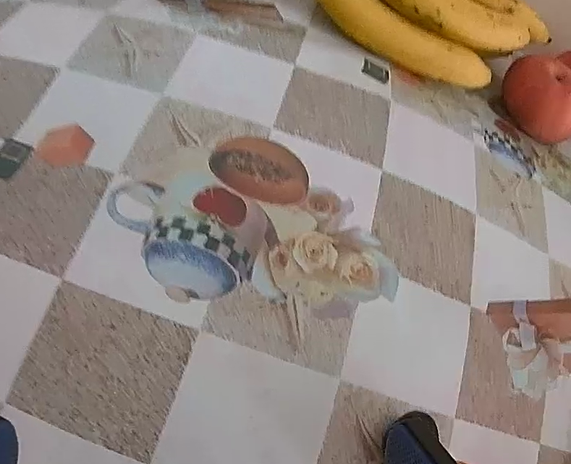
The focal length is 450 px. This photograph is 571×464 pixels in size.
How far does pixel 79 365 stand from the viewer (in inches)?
6.42

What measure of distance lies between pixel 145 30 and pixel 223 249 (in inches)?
6.60

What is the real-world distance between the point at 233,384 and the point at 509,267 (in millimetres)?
181

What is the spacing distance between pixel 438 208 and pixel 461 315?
63 millimetres

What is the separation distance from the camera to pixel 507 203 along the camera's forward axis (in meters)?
0.274

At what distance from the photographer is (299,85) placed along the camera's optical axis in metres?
0.271

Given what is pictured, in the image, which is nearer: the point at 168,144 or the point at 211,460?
the point at 211,460

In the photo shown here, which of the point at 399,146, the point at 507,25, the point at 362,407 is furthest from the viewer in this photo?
the point at 507,25

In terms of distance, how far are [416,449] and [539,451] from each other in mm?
171

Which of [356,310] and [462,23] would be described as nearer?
[356,310]

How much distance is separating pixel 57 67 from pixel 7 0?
0.349ft

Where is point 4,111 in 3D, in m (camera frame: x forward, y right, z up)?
(0.213, -0.157, 0.076)

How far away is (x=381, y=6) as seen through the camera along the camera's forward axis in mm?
294

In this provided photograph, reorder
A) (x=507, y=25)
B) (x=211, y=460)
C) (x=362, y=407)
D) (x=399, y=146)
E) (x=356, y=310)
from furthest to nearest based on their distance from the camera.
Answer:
(x=507, y=25)
(x=399, y=146)
(x=356, y=310)
(x=362, y=407)
(x=211, y=460)

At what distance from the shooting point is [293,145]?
0.807 feet

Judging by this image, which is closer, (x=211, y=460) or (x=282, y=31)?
(x=211, y=460)

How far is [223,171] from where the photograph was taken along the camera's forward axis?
0.227m

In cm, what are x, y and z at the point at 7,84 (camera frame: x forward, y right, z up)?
(22.2, -16.2, 9.6)

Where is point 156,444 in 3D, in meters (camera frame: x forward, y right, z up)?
(0.157, -0.049, -0.084)

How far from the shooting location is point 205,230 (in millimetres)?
208

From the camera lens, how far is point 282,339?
193 mm

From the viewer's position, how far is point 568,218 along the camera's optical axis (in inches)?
11.42

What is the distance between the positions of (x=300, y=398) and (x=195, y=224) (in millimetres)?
94
